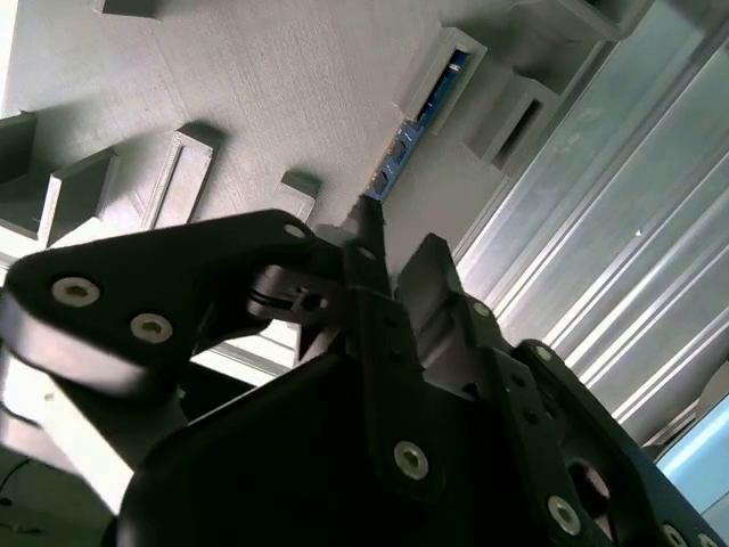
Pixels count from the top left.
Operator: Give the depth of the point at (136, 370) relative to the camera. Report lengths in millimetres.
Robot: 66 mm
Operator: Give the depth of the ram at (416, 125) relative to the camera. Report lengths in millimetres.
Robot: 175 mm
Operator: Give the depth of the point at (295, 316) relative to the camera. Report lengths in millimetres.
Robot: 111 mm
